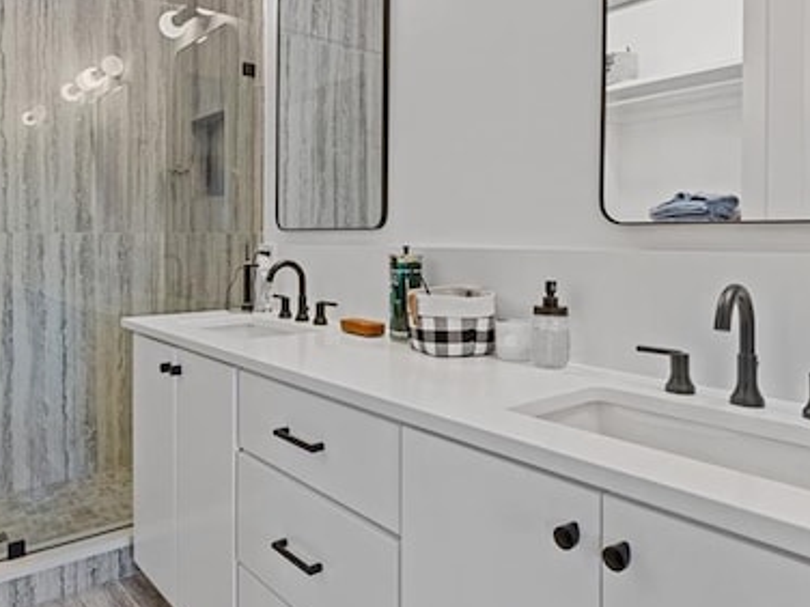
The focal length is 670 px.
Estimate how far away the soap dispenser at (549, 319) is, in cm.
131.9
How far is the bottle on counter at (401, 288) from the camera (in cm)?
166.0
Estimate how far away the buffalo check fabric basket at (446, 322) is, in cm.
143.5
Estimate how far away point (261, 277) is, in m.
2.32
